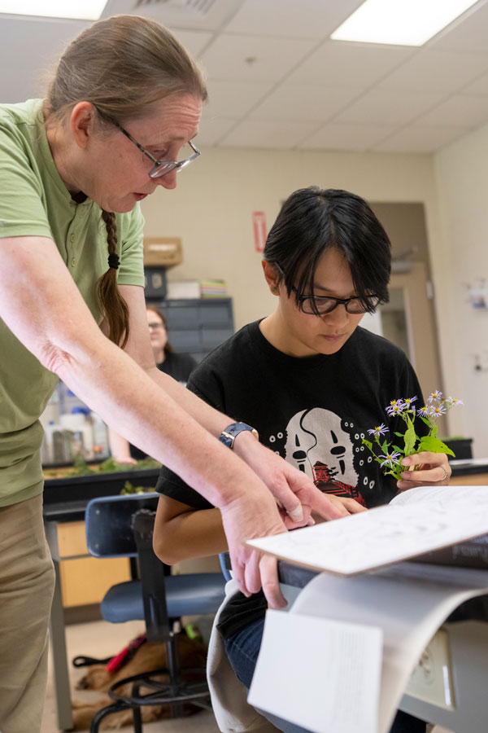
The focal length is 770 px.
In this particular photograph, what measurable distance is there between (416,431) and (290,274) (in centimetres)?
38

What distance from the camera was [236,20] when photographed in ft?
12.7

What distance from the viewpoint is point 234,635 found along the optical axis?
1138 millimetres

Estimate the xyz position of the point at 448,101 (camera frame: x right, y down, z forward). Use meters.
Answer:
(1.38, -1.78, 5.15)

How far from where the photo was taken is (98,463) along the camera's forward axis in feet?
15.6

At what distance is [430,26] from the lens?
4164 mm

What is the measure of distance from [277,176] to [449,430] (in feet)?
7.83

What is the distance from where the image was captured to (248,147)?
5.83m

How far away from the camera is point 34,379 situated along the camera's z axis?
1186 mm

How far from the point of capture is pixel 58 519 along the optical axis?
8.30 feet

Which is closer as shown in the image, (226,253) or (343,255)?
(343,255)

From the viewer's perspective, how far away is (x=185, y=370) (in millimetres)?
3961

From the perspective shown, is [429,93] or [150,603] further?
[429,93]

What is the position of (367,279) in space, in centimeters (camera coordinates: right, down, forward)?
(21, -15, 132)

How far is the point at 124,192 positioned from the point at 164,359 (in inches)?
113

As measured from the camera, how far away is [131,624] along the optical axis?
4.34m

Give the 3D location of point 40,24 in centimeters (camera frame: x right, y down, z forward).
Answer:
(-100, -167, 375)

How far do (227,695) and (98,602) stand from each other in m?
3.53

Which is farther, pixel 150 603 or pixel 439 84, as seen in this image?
pixel 439 84

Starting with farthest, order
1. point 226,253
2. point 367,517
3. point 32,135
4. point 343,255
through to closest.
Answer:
point 226,253 → point 343,255 → point 32,135 → point 367,517

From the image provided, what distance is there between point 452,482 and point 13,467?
178 centimetres

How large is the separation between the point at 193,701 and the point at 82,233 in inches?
73.0

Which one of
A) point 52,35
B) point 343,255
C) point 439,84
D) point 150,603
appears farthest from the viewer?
point 439,84
